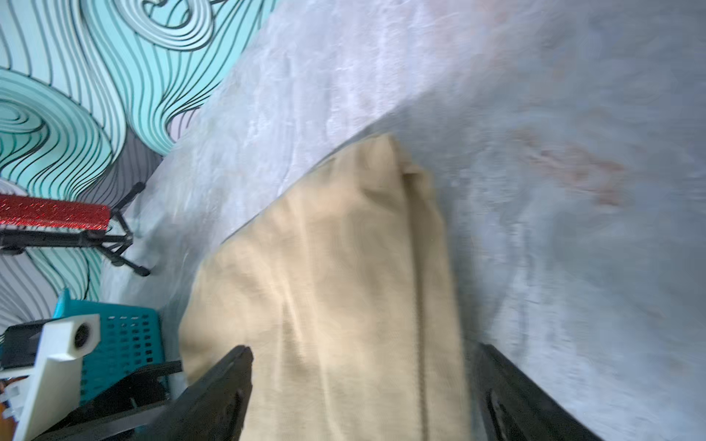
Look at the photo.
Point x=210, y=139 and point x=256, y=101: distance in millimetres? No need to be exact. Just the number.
113
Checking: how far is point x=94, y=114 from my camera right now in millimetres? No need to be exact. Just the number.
407
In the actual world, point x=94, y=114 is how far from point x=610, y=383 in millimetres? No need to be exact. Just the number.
655
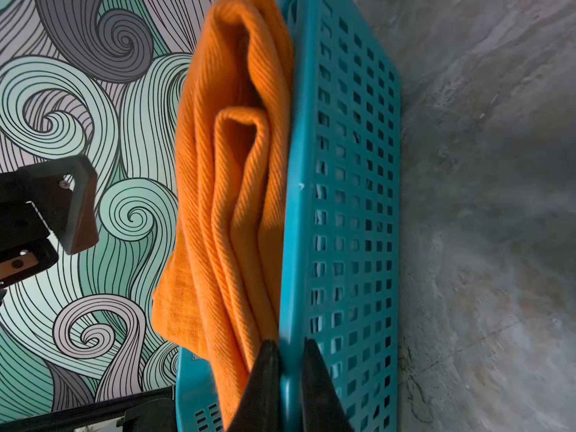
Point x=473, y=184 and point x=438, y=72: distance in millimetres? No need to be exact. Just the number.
66
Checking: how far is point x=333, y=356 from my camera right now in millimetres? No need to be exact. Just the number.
118
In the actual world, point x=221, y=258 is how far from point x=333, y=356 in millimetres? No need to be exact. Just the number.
69
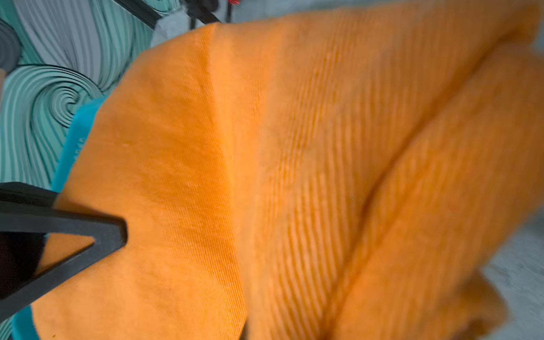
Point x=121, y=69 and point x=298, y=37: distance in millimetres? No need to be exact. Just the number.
699
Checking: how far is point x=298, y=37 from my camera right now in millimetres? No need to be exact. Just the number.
110
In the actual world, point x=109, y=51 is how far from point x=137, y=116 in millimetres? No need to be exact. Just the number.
623
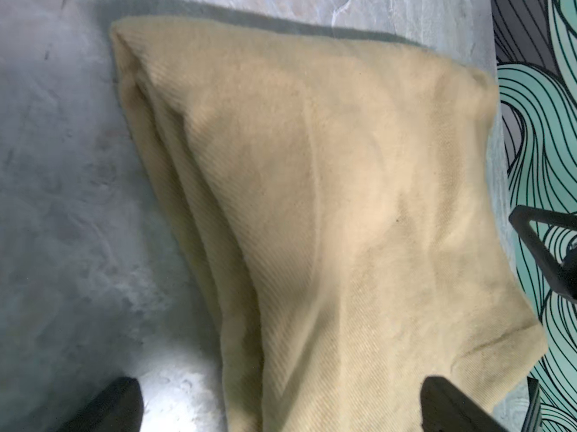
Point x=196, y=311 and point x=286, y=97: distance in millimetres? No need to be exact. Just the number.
86
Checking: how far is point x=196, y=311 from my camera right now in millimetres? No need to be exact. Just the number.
115
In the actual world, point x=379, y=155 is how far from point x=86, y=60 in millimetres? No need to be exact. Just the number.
130
